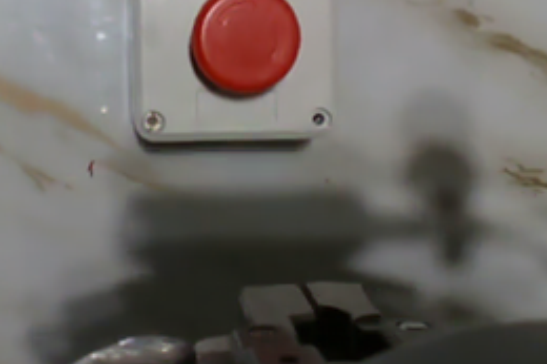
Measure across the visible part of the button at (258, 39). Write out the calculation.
Actual size ≈ 3.4 cm
Edge pixels: (192, 39), (299, 39)
Size in pixels = 299 - 192 = 107 px
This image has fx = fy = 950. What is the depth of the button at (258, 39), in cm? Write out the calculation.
Depth = focal length × actual size / size in pixels = 950 × 3.4 / 107 = 30.2 cm
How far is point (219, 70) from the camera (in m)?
0.306
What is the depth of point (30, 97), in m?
0.398
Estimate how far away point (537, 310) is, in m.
0.408
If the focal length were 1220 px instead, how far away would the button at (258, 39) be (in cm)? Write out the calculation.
Depth = focal length × actual size / size in pixels = 1220 × 3.4 / 107 = 38.8 cm
